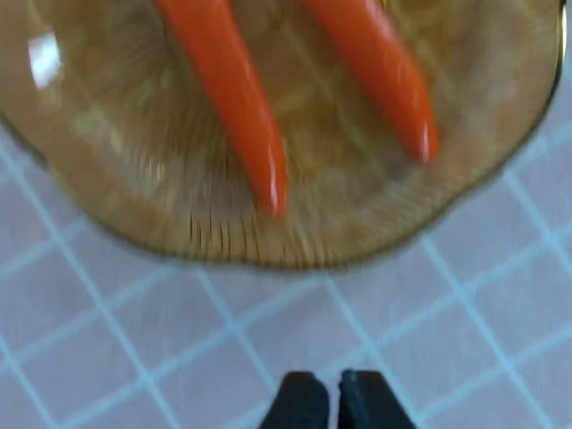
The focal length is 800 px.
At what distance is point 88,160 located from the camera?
34.9 centimetres

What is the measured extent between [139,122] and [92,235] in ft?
0.18

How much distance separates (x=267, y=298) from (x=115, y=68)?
127mm

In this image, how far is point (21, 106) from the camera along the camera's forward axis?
0.35 meters

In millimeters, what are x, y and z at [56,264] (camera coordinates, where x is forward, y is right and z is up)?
(375, -106, -23)

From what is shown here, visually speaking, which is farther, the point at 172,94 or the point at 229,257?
the point at 172,94

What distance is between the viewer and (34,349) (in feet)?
1.22

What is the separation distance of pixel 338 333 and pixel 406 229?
0.203 ft

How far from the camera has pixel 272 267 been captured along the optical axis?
333 millimetres

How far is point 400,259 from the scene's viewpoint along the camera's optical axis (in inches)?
14.32

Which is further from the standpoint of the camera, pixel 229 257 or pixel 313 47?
pixel 313 47

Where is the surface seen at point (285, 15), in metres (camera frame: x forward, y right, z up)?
(0.378, 0.000, 0.093)

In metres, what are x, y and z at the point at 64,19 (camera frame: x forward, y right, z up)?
(0.370, -0.100, 0.088)

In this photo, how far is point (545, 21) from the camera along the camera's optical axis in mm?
342

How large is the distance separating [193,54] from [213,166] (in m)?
0.05

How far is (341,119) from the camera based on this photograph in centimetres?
37.3

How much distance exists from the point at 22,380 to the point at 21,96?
129mm

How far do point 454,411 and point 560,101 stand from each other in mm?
149

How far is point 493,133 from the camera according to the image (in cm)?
34.3

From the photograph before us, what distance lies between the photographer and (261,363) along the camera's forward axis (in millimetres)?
364
